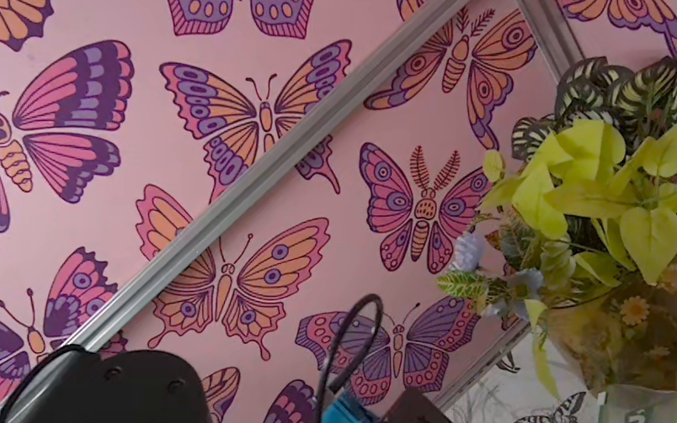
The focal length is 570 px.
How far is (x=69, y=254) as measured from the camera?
0.684 meters

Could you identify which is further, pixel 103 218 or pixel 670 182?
pixel 103 218

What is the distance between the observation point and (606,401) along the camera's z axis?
553mm

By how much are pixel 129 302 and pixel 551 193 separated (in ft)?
1.624

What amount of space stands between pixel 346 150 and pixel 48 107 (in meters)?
0.349

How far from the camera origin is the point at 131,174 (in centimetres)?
68.8

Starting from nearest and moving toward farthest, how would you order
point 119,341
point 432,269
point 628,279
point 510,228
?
1. point 628,279
2. point 510,228
3. point 119,341
4. point 432,269

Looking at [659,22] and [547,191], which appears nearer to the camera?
[547,191]

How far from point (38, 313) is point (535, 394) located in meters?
0.619

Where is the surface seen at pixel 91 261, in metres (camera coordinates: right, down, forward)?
(-0.301, 0.060, 0.692)

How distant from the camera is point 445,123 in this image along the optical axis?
0.779m

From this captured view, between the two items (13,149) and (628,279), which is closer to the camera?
(628,279)

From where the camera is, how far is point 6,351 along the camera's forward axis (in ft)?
2.235

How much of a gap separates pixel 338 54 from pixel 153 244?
316mm

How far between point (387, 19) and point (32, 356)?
23.09 inches

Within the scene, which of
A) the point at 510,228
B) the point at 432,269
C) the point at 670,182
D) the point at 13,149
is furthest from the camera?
the point at 432,269

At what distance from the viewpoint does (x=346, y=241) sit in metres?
0.771

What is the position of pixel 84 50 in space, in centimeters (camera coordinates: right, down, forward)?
(-28.1, -16.3, 65.7)

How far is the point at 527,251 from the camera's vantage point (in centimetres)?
54.2

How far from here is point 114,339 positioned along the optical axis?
0.709 meters

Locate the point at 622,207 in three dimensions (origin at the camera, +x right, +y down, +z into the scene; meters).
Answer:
(0.227, -0.002, 0.456)

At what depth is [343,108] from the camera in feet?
2.330

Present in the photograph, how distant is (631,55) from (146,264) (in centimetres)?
63.4
